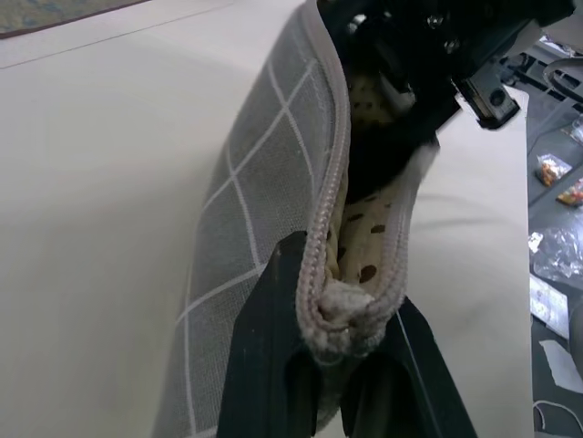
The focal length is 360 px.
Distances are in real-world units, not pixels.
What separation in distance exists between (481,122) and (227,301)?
0.440ft

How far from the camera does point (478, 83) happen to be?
142 millimetres

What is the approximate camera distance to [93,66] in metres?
0.254

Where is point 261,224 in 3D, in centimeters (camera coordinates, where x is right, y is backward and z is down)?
(-0.9, -11.6, 0.1)

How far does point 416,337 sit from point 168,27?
34.2 cm

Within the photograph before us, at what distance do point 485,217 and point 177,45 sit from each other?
0.294 meters

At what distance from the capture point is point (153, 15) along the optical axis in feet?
1.048

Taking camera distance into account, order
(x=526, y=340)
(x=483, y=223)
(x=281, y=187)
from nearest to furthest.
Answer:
(x=281, y=187), (x=526, y=340), (x=483, y=223)

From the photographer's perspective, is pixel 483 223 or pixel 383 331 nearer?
pixel 383 331

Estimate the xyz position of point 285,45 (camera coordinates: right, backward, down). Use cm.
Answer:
(-0.2, -13.1, -6.4)

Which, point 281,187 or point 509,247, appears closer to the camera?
point 281,187

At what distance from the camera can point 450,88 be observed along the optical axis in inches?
5.65

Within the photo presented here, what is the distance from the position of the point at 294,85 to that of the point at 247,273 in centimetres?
6.4

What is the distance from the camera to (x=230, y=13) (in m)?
0.367

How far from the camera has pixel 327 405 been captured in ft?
0.227

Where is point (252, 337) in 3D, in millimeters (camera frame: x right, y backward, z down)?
(-6, -60, 20)

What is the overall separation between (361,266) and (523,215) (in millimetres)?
303

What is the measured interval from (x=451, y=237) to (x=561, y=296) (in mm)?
1106

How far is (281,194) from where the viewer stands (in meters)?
0.113

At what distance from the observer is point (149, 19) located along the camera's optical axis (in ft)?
1.028

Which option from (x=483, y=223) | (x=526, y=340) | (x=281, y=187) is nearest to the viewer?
(x=281, y=187)

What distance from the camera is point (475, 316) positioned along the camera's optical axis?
21.9cm

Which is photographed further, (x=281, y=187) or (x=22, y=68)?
(x=22, y=68)
